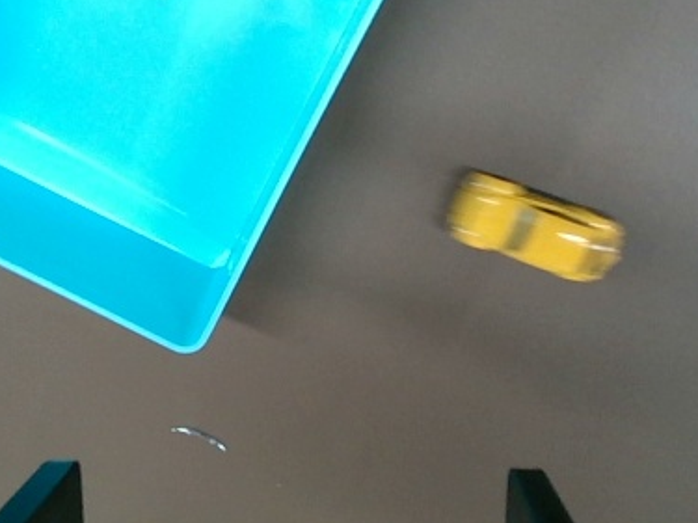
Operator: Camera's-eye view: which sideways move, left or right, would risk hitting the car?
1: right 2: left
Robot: 1
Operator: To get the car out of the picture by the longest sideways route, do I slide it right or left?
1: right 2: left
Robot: 2
